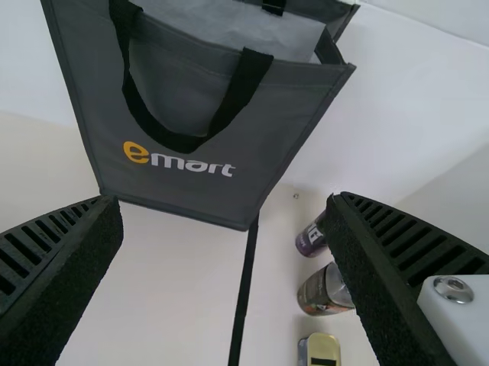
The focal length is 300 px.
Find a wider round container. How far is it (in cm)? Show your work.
Pixel: (322, 291)
Edges: (313, 274), (331, 314)
Size in pixels = sqrt((331 - 313)^2 + (314 - 274)^2) = 44 px
True size ≈ 6.8 cm
Depth = focal length * true size / size in pixels = 300 * 6.8 / 44 = 46.4 cm
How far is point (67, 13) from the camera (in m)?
0.27
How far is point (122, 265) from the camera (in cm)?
51.0
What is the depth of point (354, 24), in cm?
37.7
